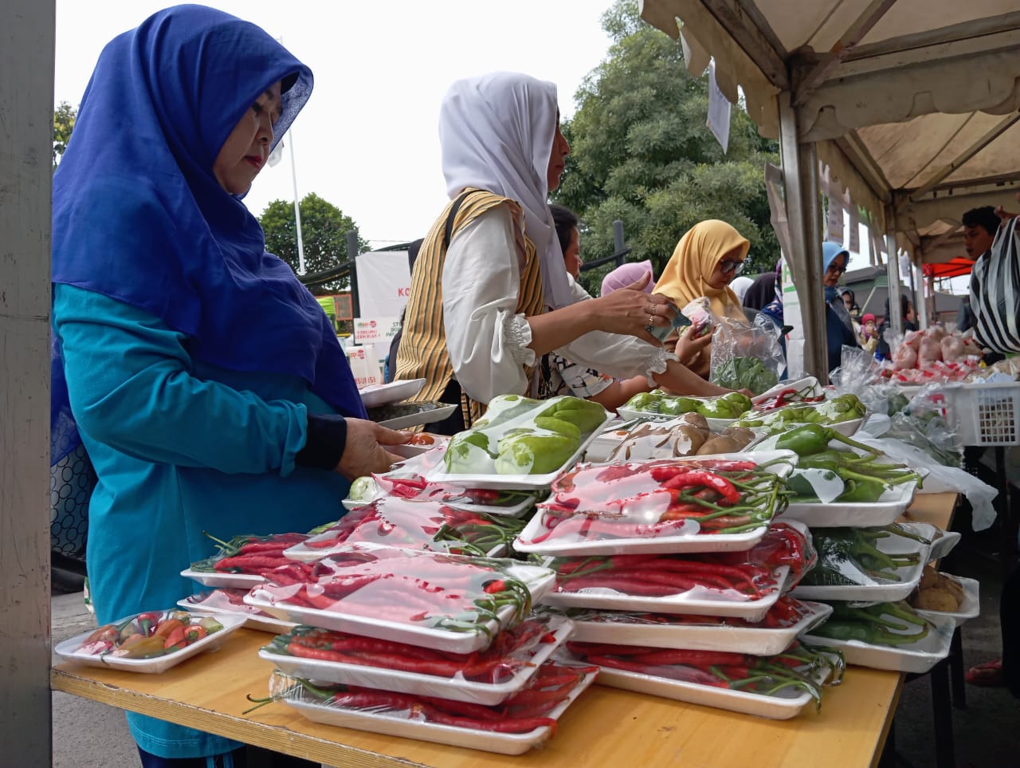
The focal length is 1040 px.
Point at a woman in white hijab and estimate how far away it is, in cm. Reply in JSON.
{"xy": [513, 265], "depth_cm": 186.5}
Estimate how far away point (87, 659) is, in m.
1.17
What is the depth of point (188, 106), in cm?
144.1
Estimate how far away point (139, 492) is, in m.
1.38
